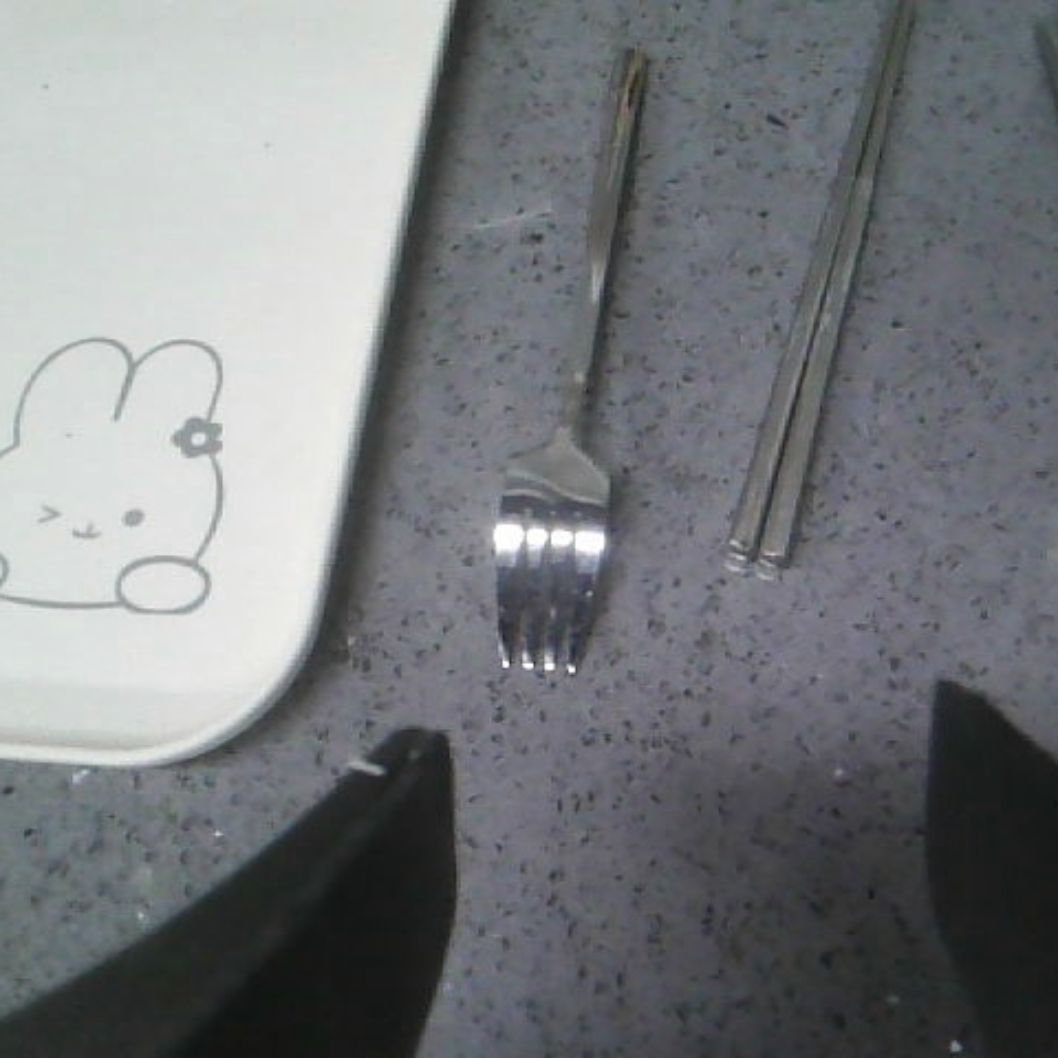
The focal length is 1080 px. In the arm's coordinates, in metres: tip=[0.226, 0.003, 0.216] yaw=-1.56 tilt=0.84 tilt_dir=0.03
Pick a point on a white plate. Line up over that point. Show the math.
White plate: at (195, 175)
Going straight down, the gripper lands at: (719, 924)
Offset right in the image ~ -0.135 m
Offset up in the image ~ 0.191 m
Image right, in the arm's axes = (cos(yaw), sin(yaw)) = (cos(-1.56), sin(-1.56)) = (0.011, -1.000)
Image up, in the arm's axes = (-sin(yaw), cos(yaw)) = (1.000, 0.011)
Move = offset right * image right + offset up * image up = -0.135 * (0.011, -1.000) + 0.191 * (1.000, 0.011) = (0.190, 0.137) m
Goal = tip + move = (0.226, 0.003) + (0.190, 0.137) = (0.416, 0.140) m
Distance to move = sqrt(0.190**2 + 0.137**2) = 0.234 m
Lined up before moving (within 0.02 m)? 0.234 >= 0.02, so no
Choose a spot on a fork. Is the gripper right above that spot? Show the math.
Fork: at (554, 516)
Going straight down, the gripper lands at: (719, 924)
Offset right in the image ~ -0.035 m
Offset up in the image ~ 0.086 m
Image right, in the arm's axes = (cos(yaw), sin(yaw)) = (cos(-1.56), sin(-1.56)) = (0.011, -1.000)
Image up, in the arm's axes = (-sin(yaw), cos(yaw)) = (1.000, 0.011)
Move = offset right * image right + offset up * image up = -0.035 * (0.011, -1.000) + 0.086 * (1.000, 0.011) = (0.086, 0.036) m
Goal = tip + move = (0.226, 0.003) + (0.086, 0.036) = (0.312, 0.039) m
Distance to move = sqrt(0.086**2 + 0.036**2) = 0.093 m
Lined up (within 0.02 m)? 0.093 >= 0.02, so no
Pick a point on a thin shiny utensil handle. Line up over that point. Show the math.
Thin shiny utensil handle: at (627, 82)
Going straight down, the gripper lands at: (719, 924)
Offset right in the image ~ -0.019 m
Offset up in the image ~ 0.223 m
Image right, in the arm's axes = (cos(yaw), sin(yaw)) = (cos(-1.56), sin(-1.56)) = (0.011, -1.000)
Image up, in the arm's axes = (-sin(yaw), cos(yaw)) = (1.000, 0.011)
Move = offset right * image right + offset up * image up = -0.019 * (0.011, -1.000) + 0.223 * (1.000, 0.011) = (0.223, 0.021) m
Goal = tip + move = (0.226, 0.003) + (0.223, 0.021) = (0.449, 0.024) m
Distance to move = sqrt(0.223**2 + 0.021**2) = 0.224 m
Lined up before moving (within 0.02 m)? 0.224 >= 0.02, so no
